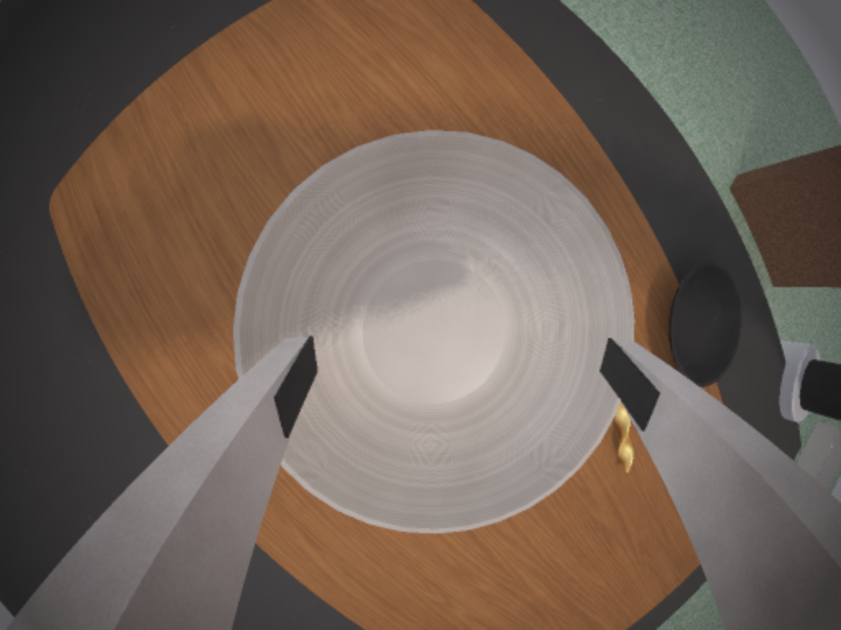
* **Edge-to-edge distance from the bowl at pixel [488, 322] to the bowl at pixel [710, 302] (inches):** 3
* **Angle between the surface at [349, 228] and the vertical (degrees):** 43
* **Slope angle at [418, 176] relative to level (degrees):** 55
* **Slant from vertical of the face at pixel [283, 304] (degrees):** 36
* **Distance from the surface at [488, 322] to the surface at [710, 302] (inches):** 7
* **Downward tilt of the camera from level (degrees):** 83
